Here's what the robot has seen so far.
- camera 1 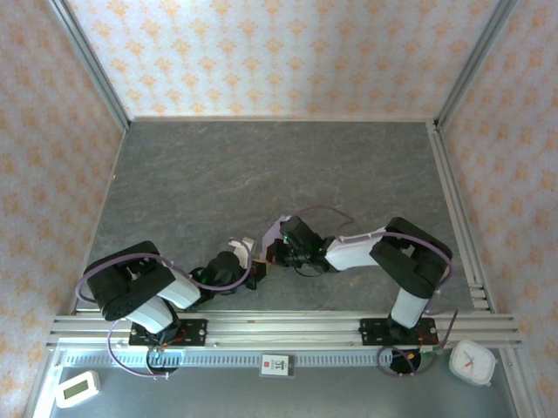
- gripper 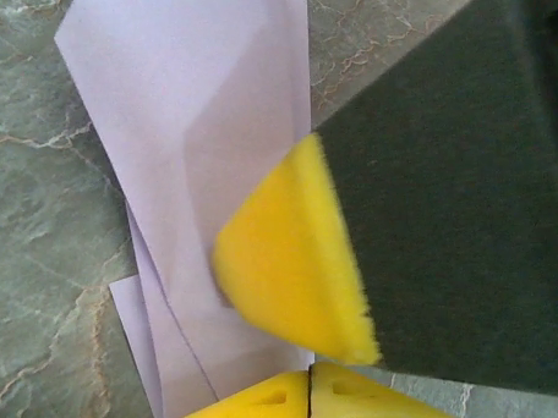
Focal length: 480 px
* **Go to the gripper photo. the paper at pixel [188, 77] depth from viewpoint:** 11.3 cm
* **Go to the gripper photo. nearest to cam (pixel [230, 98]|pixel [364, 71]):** pixel [230, 98]
